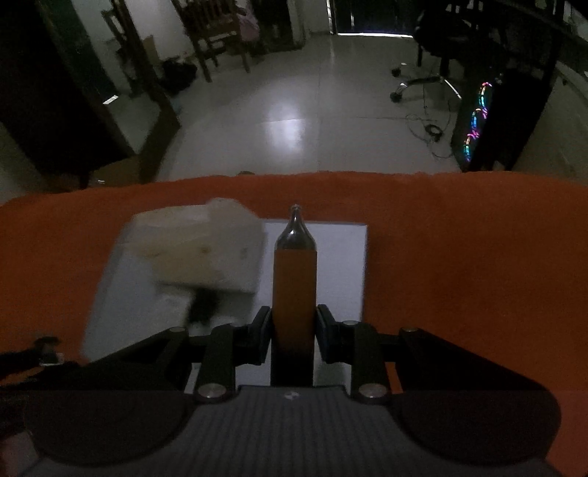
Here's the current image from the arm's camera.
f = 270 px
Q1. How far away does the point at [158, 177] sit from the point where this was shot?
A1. Around 1274 millimetres.

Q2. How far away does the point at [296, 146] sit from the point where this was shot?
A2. Around 1214 millimetres.

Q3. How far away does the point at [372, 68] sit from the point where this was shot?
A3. Around 1564 millimetres.

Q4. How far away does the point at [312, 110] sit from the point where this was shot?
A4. Around 1359 millimetres.

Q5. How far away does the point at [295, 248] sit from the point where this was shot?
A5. Around 127 millimetres.

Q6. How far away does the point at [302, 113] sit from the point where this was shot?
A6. Around 1356 millimetres.

